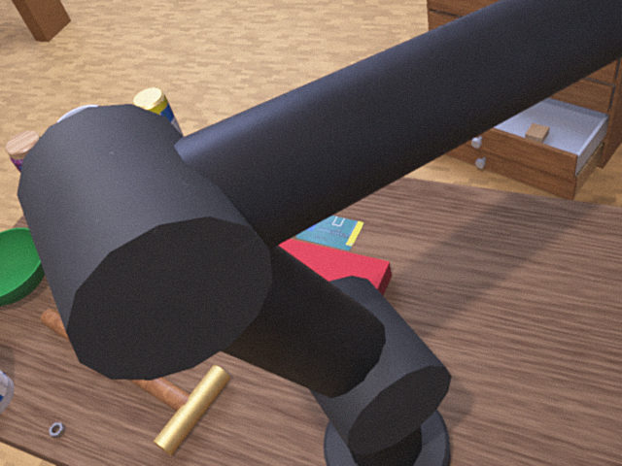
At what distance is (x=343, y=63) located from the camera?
2220mm

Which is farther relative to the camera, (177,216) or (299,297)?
(299,297)

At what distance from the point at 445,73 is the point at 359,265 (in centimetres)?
46.0

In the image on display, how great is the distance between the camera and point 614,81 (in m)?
1.467

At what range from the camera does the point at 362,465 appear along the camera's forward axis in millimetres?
620

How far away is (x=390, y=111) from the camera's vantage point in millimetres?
352

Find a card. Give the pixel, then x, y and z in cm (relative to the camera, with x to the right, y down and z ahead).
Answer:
(333,232), at (3.3, -0.1, 89.5)

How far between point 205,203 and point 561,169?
1416mm

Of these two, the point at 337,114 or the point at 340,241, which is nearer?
the point at 337,114

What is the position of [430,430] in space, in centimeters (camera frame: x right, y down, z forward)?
(12.3, 20.4, 64.5)

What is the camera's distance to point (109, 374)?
0.975 feet

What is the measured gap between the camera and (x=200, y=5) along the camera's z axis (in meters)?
2.723

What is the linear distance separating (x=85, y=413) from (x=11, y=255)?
330 millimetres

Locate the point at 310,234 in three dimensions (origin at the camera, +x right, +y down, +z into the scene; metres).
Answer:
(-0.001, 0.002, 0.902)

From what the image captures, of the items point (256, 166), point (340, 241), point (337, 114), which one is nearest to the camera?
point (256, 166)

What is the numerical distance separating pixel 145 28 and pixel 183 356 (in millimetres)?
2630

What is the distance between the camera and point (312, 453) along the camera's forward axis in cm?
69.0

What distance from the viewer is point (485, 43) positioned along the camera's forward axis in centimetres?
38.8
